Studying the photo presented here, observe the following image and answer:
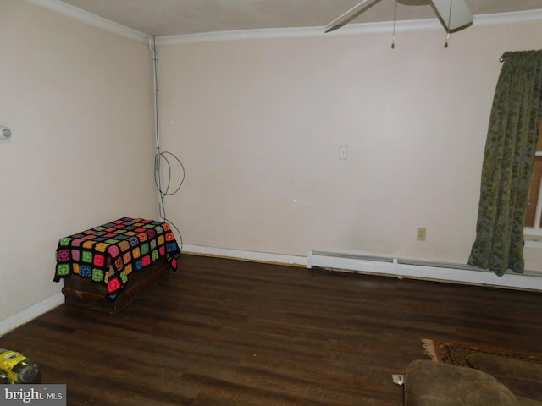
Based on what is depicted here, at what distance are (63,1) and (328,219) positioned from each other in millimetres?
2798

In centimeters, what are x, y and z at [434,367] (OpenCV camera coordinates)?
(66, 67, 147)

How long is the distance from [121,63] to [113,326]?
229cm

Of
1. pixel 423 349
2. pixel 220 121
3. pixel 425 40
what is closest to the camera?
pixel 423 349

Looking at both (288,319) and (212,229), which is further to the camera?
(212,229)

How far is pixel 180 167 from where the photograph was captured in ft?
12.9

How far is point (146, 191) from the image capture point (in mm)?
3820

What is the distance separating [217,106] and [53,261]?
6.67 feet

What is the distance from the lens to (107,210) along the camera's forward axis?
326 cm

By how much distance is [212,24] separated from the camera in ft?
10.6

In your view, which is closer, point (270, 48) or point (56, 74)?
point (56, 74)

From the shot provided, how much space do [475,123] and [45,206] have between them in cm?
350

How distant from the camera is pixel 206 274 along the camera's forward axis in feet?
11.4

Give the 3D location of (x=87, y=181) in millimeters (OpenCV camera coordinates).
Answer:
(-1533, -181, 3023)

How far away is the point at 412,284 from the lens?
327cm

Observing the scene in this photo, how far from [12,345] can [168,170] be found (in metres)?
2.15

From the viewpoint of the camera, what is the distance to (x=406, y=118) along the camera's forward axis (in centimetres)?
322

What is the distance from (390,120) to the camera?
326cm

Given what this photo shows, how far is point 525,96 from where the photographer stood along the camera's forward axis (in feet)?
9.27

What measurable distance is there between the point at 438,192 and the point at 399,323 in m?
1.30

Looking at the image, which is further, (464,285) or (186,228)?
(186,228)

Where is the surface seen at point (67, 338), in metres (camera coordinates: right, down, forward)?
(-1.35, 0.90, 2.40)

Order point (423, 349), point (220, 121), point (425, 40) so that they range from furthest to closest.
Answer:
1. point (220, 121)
2. point (425, 40)
3. point (423, 349)
